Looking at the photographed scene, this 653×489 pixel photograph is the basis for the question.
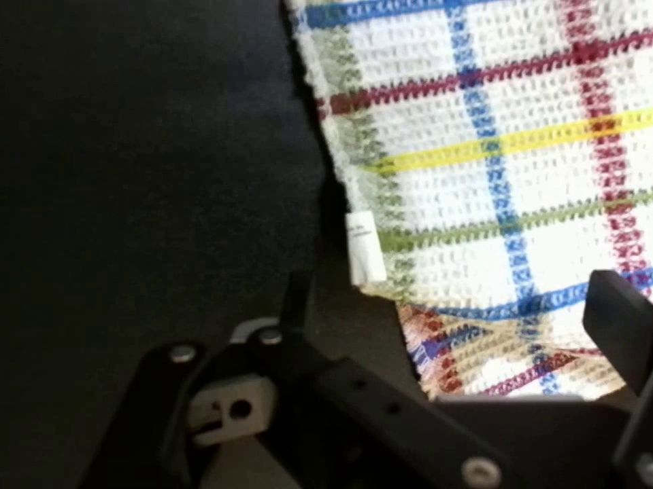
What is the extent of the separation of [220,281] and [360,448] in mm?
110

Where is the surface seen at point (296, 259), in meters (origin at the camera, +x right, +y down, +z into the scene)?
(-0.011, 0.005, 0.185)

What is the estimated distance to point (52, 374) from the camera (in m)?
0.175

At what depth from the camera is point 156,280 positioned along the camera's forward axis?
17.8 centimetres

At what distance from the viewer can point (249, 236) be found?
182 millimetres

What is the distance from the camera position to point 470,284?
6.74 inches

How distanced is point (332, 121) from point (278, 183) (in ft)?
0.097

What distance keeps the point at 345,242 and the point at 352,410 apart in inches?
4.24

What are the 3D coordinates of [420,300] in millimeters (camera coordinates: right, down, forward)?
(33, 19, 171)

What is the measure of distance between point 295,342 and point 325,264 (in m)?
0.074

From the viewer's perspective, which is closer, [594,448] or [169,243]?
[594,448]

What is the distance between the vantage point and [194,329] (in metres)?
0.182

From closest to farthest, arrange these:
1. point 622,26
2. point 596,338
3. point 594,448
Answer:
point 594,448
point 596,338
point 622,26

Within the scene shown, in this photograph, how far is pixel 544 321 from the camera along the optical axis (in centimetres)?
17.6

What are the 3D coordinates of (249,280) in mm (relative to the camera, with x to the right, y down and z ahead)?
(-28, 13, 183)

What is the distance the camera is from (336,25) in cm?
17.2

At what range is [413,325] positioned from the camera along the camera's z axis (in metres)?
0.193

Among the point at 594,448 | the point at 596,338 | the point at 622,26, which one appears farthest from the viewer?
the point at 622,26

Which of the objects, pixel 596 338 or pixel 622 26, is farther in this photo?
pixel 622 26

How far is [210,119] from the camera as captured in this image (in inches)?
6.91

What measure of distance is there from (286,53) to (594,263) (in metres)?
0.135

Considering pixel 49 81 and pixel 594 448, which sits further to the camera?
pixel 49 81
